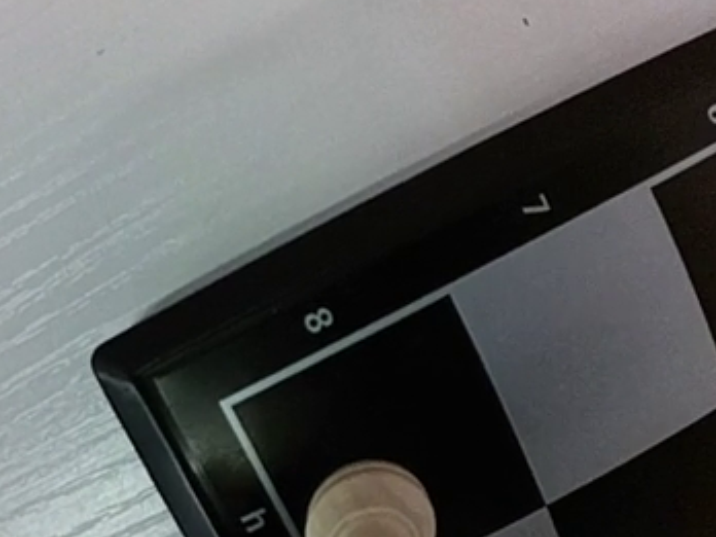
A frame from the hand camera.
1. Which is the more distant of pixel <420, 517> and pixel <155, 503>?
pixel <155, 503>
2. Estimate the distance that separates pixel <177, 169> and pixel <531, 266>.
roughly 2.1 inches
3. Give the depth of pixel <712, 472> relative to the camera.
roughly 3.6 inches
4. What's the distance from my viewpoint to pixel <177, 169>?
roughly 4.1 inches
